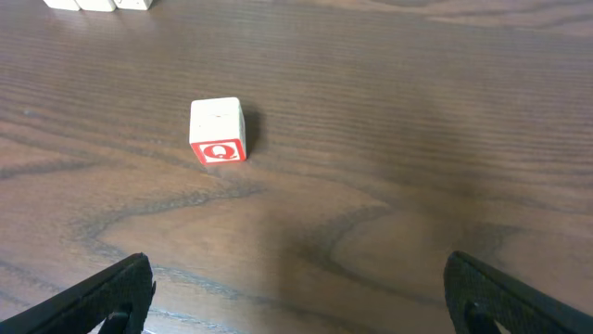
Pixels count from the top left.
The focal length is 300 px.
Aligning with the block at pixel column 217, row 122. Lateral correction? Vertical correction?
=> left 46 mm / up 20 mm
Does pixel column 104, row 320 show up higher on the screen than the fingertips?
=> no
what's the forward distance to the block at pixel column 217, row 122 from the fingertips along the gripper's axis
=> roughly 103 mm
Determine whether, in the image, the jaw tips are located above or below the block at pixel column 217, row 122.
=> below
